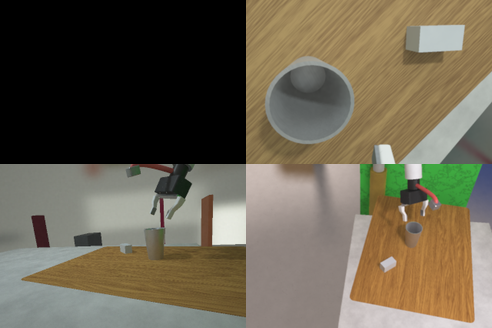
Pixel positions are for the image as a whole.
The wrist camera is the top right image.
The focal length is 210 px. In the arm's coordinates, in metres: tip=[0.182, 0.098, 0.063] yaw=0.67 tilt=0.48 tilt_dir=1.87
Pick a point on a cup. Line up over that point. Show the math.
Cup: pixel (309, 101)
Where the gripper would land: (304, 89)
Error right in the picture ≈ 0.005 m
Error up in the picture ≈ -0.008 m
Picture right, in the arm's axes = (cos(yaw), sin(yaw)) = (cos(0.67), sin(0.67)) = (0.784, 0.621)
Picture up, in the arm's axes = (-sin(yaw), cos(yaw)) = (-0.621, 0.784)
Move = error right × picture right + error up × picture up = 0.005 × (0.784, 0.621) + (-0.008) × (-0.621, 0.784) = (0.009, -0.003) m
Target = tip + move = (0.182, 0.098) + (0.009, -0.003) = (0.191, 0.095) m
Distance to move = √(0.009² + (-0.003)²) = 0.009 m
Lined up to begin with (within 0.02 m)? 0.009 < 0.02, so yes
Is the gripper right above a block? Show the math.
Block: pixel (434, 38)
Where the gripper would land: (304, 89)
Error right in the picture ≈ 0.148 m
Error up in the picture ≈ 0.063 m
Picture right, in the arm's axes = (cos(yaw), sin(yaw)) = (cos(0.67), sin(0.67)) = (0.784, 0.621)
Picture up, in the arm's axes = (-sin(yaw), cos(yaw)) = (-0.621, 0.784)
Move = error right × picture right + error up × picture up = 0.148 × (0.784, 0.621) + 0.063 × (-0.621, 0.784) = (0.077, 0.141) m
Target = tip + move = (0.182, 0.098) + (0.077, 0.141) = (0.259, 0.239) m
Distance to move = √(0.077² + 0.141²) = 0.161 m
Lined up (within 0.02 m)? 0.161 ≥ 0.02, so no
